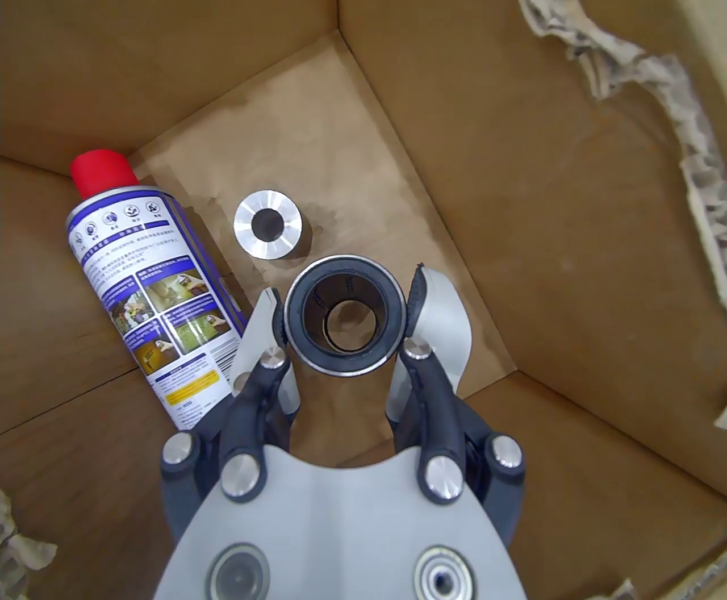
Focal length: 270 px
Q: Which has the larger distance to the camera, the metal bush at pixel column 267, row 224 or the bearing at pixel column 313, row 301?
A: the metal bush
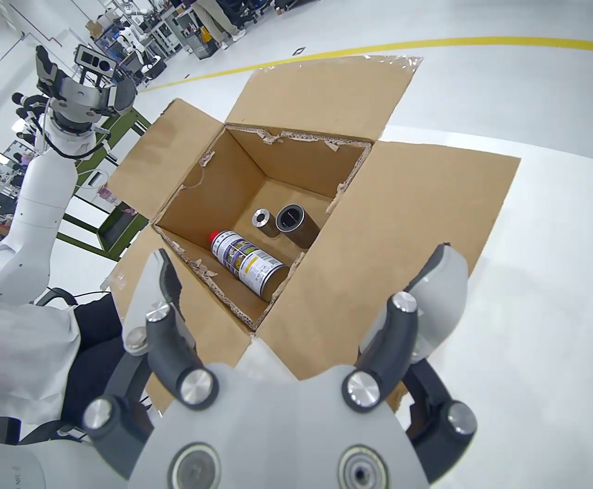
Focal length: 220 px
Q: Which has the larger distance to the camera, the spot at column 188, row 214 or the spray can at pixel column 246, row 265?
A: the spot at column 188, row 214
